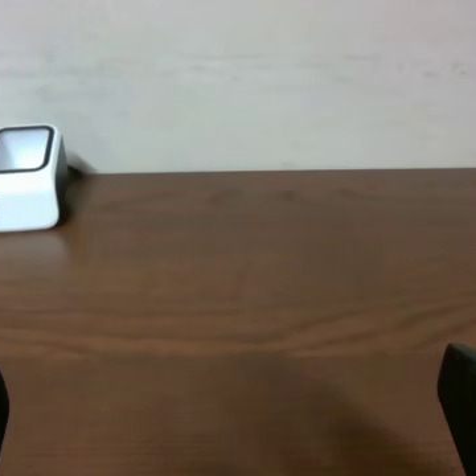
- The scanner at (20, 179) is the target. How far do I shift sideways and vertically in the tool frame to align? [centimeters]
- 20.7 cm left, 6.3 cm down
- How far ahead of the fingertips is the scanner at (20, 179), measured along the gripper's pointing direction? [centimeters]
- 36.8 cm
